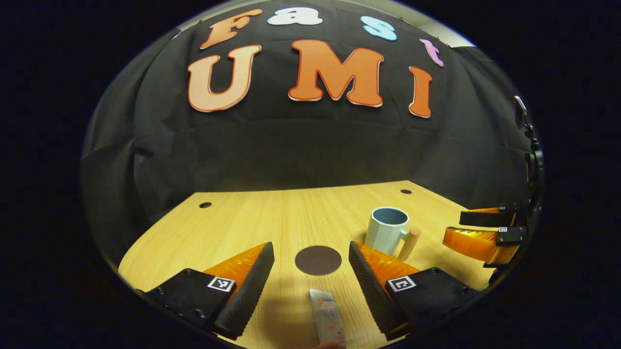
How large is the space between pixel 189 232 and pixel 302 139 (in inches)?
17.52

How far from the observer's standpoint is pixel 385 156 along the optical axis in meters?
0.551

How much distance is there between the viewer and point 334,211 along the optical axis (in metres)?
0.425

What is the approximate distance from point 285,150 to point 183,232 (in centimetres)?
41.2

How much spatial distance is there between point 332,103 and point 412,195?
0.469m

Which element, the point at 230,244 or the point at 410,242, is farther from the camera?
the point at 230,244

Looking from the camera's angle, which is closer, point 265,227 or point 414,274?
point 414,274

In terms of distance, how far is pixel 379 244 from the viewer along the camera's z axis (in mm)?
231

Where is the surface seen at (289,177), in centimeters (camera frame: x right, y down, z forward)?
(-7.2, -0.4, 53.4)

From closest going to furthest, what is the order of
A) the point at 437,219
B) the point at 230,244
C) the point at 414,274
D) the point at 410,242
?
1. the point at 414,274
2. the point at 410,242
3. the point at 230,244
4. the point at 437,219

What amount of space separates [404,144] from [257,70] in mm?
602

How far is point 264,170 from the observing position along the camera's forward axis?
1.651 ft

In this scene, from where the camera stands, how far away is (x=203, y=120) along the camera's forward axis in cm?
36.6

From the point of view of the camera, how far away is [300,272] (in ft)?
0.729

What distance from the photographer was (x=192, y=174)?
0.452m

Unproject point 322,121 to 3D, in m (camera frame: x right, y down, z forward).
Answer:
(0.036, -0.195, 0.445)

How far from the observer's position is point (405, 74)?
37.1 cm

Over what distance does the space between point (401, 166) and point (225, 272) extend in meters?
0.696

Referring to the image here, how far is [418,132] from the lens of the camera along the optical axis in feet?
1.691

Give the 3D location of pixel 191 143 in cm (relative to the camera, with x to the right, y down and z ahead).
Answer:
(-39.8, -13.2, 39.4)

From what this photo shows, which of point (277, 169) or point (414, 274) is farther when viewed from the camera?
point (277, 169)

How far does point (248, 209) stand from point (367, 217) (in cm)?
33.9

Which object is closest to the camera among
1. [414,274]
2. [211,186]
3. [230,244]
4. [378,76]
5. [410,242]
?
[414,274]
